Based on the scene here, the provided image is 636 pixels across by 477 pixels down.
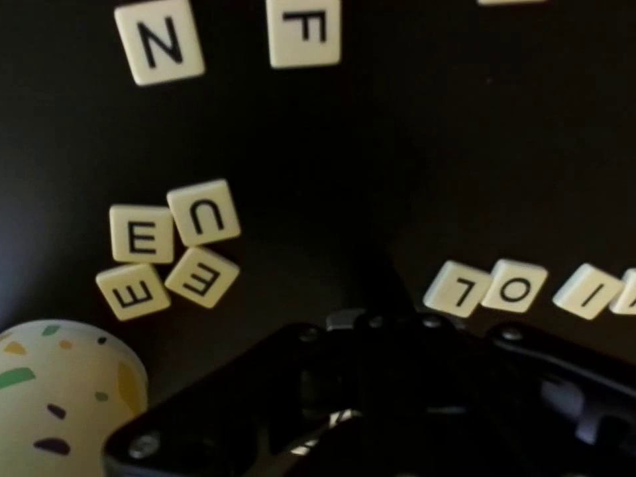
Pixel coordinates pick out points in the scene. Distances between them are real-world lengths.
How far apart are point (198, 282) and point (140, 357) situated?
4.1 cm

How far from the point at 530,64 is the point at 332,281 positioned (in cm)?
9.1

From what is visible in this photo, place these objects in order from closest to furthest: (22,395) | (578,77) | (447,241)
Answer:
(22,395), (578,77), (447,241)

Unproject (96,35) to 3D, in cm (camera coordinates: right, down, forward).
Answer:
(-5.7, -5.3, 12.3)

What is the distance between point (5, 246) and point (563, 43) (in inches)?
6.99

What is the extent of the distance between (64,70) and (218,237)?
0.06m

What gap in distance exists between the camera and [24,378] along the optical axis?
13.4 centimetres

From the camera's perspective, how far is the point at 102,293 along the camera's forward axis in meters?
0.16

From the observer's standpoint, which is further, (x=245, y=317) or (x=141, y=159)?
(x=245, y=317)

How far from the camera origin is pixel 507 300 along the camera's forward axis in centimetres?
18.5

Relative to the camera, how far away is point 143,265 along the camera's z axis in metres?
0.15

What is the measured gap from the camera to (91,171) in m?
0.14

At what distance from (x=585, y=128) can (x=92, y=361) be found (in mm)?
172

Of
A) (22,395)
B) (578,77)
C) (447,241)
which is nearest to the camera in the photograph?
(22,395)

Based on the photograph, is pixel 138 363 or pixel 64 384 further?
pixel 138 363

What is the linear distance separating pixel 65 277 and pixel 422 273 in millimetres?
122

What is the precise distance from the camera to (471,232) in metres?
0.17

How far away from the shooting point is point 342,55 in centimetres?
13.5

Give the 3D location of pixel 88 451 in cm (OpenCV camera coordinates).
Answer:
(-6.1, 5.6, 12.5)

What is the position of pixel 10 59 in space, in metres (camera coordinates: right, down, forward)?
(-0.080, -0.047, 0.123)

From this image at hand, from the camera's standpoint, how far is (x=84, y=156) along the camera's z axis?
13.8 cm

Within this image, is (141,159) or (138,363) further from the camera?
(138,363)

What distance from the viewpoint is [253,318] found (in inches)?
6.86
